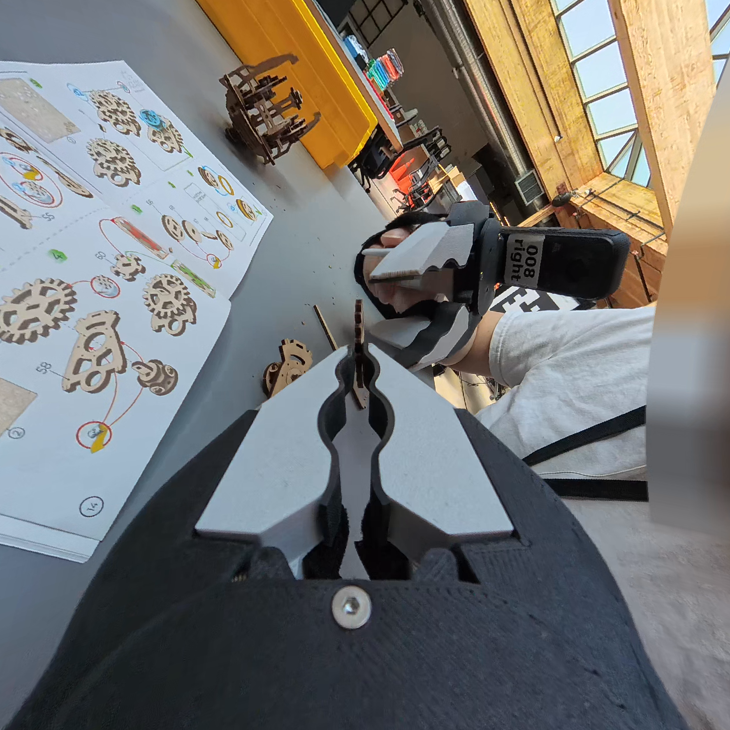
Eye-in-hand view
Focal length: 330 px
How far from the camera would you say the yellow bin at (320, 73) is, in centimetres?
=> 48.1 cm
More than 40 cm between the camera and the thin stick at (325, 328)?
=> no
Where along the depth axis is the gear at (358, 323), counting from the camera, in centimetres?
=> 14.9 cm
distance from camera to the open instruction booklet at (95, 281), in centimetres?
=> 13.4 cm
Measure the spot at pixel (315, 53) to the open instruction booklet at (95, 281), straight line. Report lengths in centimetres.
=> 51.7 cm
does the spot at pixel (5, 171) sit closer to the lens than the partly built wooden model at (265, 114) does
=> yes
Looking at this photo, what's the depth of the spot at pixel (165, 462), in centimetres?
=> 13.6 cm
